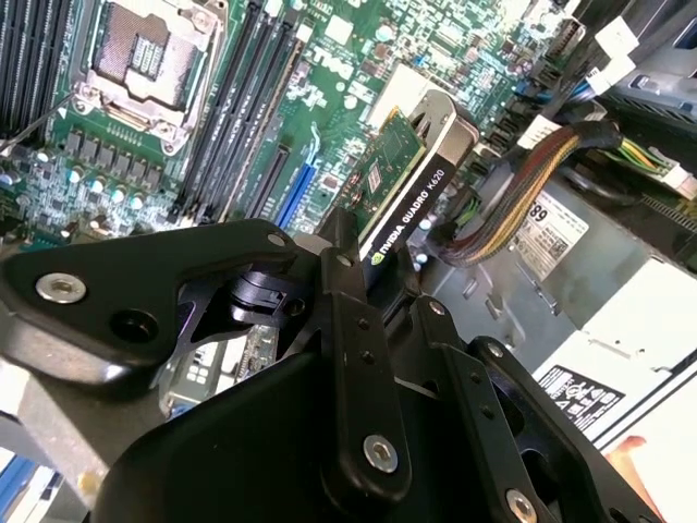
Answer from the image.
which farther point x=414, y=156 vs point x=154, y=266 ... Point x=414, y=156
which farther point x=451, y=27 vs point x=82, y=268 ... Point x=451, y=27
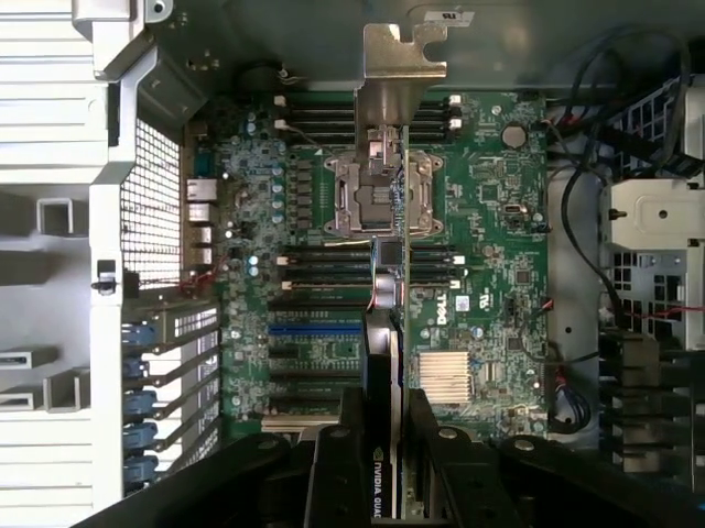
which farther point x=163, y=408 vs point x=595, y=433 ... Point x=595, y=433
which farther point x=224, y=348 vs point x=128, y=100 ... Point x=224, y=348
